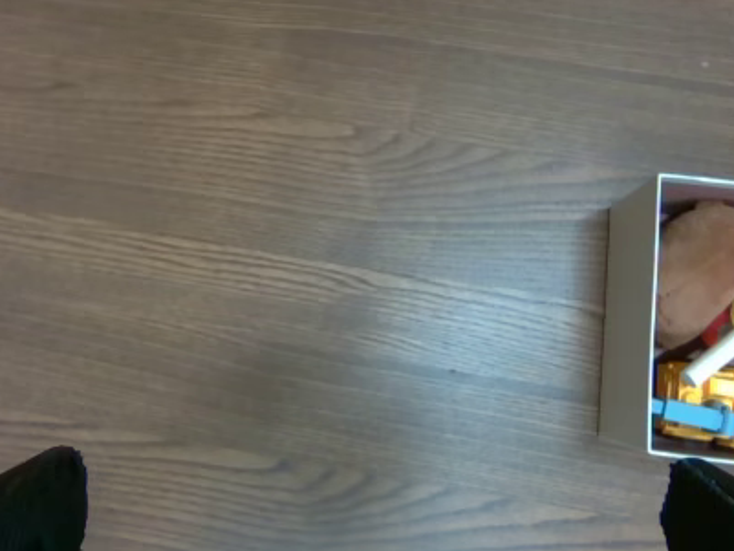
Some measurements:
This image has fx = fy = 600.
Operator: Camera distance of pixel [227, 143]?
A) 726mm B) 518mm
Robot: B) 518mm
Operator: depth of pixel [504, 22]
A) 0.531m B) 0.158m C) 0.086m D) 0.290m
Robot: A) 0.531m
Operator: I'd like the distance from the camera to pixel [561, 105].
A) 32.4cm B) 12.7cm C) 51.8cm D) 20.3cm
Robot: C) 51.8cm
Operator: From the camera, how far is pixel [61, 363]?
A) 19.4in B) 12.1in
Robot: A) 19.4in
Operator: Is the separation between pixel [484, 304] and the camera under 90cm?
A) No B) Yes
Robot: B) Yes
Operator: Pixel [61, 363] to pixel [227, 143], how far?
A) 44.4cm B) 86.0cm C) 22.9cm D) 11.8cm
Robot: C) 22.9cm
